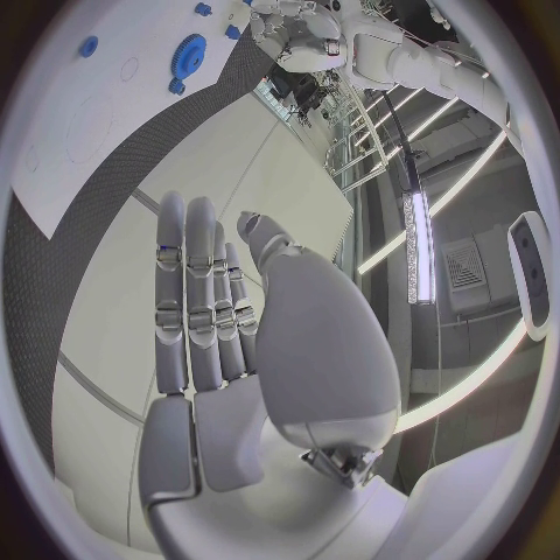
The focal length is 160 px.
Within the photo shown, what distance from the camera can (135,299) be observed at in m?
0.88

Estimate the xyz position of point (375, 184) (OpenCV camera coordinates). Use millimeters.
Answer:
(2023, -1550, 2593)

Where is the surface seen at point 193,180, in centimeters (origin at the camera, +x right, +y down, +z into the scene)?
(-59.2, -58.0, 96.3)

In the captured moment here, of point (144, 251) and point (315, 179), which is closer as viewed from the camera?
point (144, 251)

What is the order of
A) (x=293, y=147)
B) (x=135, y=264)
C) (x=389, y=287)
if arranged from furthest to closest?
(x=389, y=287) > (x=293, y=147) > (x=135, y=264)

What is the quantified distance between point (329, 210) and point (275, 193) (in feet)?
1.67

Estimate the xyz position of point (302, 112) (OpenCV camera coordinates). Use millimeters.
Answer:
(343, -1672, 1519)

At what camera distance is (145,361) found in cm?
96.3

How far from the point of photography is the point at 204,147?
3.047 feet

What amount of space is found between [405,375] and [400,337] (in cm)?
42.9

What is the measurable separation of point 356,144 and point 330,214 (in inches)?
109.97

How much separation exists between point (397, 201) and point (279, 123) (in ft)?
8.19

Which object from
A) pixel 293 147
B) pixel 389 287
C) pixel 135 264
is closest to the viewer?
pixel 135 264

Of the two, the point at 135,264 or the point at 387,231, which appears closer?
the point at 135,264

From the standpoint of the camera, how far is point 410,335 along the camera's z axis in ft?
5.44

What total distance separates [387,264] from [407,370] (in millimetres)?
1364

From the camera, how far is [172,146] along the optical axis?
295 millimetres

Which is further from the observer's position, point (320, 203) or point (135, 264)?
point (320, 203)

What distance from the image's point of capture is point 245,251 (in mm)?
1177

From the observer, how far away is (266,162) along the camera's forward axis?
1086mm

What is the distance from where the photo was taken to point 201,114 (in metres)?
0.31

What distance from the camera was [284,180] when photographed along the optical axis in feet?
3.77

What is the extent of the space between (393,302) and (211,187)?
2.59m
